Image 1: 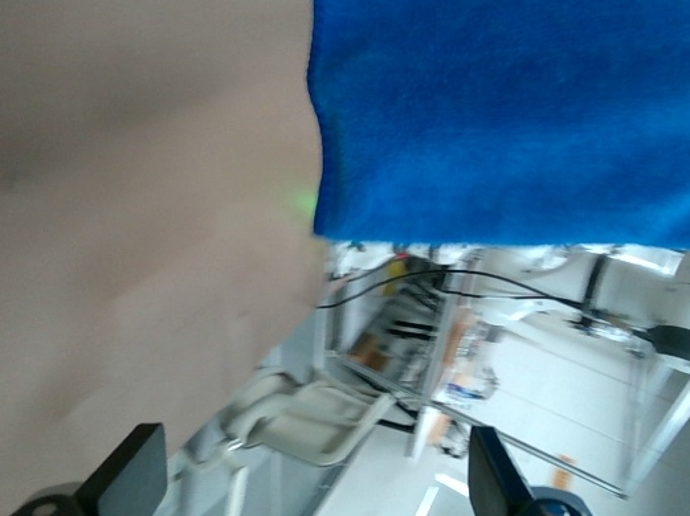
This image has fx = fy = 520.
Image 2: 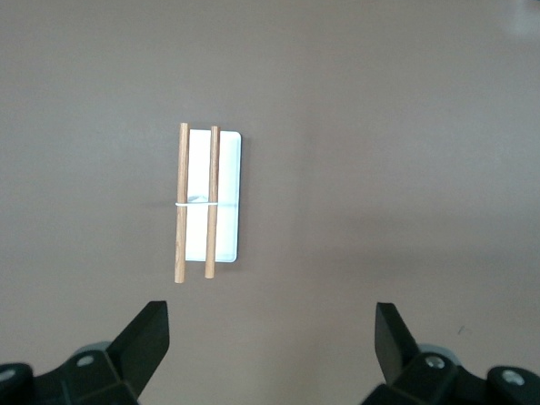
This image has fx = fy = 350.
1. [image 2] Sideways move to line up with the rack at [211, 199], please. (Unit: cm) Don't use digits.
Twelve centimetres to the left.
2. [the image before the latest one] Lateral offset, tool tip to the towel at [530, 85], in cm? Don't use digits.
Eight centimetres to the right.
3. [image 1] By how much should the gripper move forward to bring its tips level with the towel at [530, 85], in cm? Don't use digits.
Three centimetres.
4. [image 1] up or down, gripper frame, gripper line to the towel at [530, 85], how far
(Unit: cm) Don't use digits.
Twelve centimetres up.
